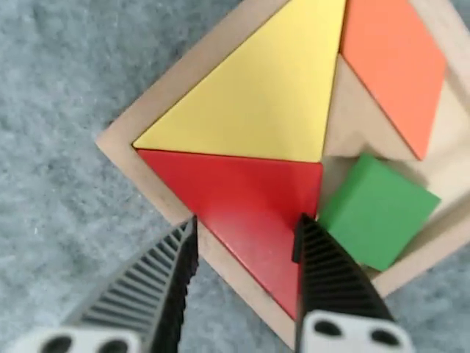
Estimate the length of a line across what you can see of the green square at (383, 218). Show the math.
Actual span ~ 3.3 cm
Endpoints: (339, 187), (411, 239)
Span in pixels = sqrt((411 - 339)**2 + (239 - 187)**2) = 89 px
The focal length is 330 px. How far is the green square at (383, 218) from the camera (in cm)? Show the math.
Depth = focal length * actual span / span in pixels = 330 * 3.3 / 89 = 12.2 cm
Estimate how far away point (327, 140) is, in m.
0.12
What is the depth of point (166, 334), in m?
0.08
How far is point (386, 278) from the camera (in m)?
0.13
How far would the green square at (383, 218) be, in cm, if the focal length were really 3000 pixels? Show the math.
Depth = focal length * actual span / span in pixels = 3000 * 3.3 / 89 = 111.2 cm
